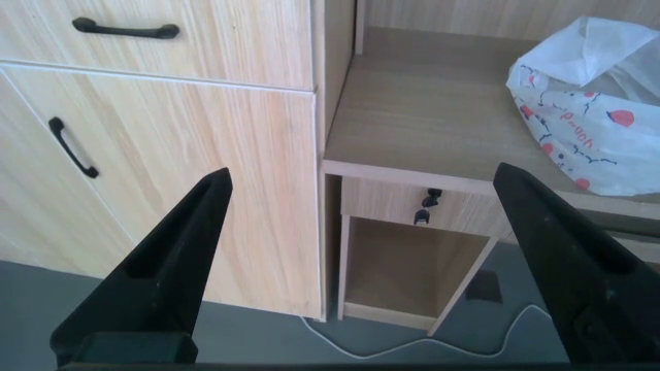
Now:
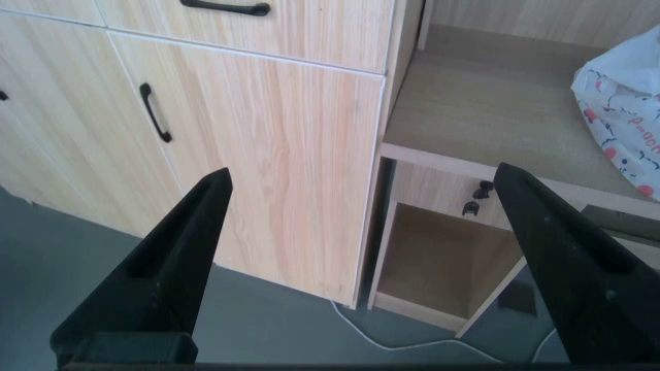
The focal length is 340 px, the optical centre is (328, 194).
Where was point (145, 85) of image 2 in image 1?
[56, 119]
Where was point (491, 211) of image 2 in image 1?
[442, 217]
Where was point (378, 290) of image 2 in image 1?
[346, 300]
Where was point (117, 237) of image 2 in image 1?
[61, 278]
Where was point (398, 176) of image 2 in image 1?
[346, 191]
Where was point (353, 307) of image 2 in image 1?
[323, 320]
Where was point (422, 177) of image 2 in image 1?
[369, 190]
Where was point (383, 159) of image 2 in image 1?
[327, 176]
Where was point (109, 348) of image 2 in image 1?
on the gripper
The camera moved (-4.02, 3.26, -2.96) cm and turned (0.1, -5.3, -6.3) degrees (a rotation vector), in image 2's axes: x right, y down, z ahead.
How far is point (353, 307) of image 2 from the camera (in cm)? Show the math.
Match in image 1: (323, 320)
Lens distortion: small
Without the rotation = (323, 320) rotated by (-0.1, 5.3, 6.3) degrees = (341, 321)
Parallax in y = 321 - 307 = 14 px
Pixels from centre = 321 - 194 = 127 px
Depth = (focal length * move down - pixels from centre * move ahead) / parallax = (340 * 3.26 - 127 * (-2.96)) / 14 = (1108.4 - (-375.92)) / 14 = 1484.32 / 14 = 106.0 cm
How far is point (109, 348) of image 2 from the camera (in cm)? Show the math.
Match in image 1: it moves with the camera, so can't triangulate
Estimated depth: about 6.4 cm
